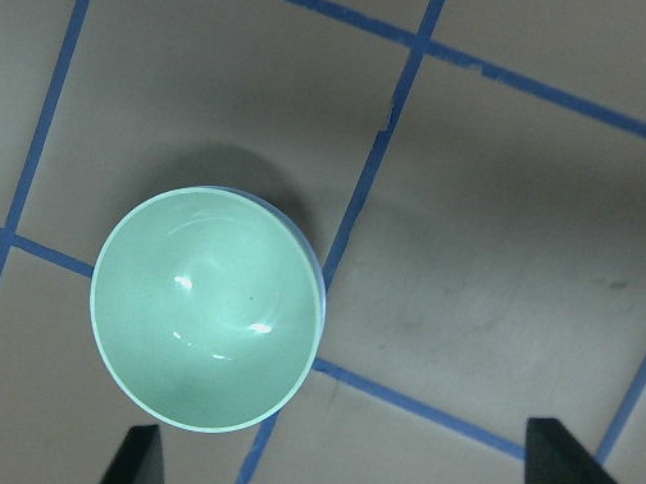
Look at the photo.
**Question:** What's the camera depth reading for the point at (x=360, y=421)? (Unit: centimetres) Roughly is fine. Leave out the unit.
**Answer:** 46

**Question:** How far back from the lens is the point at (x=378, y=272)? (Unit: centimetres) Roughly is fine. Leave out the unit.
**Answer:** 44

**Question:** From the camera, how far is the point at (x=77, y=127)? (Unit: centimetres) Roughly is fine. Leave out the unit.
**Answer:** 43

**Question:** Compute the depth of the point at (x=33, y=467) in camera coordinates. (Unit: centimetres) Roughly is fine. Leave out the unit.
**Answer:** 47

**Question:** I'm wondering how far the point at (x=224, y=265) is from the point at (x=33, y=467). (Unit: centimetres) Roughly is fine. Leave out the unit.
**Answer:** 23

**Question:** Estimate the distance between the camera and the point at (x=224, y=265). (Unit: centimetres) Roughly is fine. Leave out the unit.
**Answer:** 44

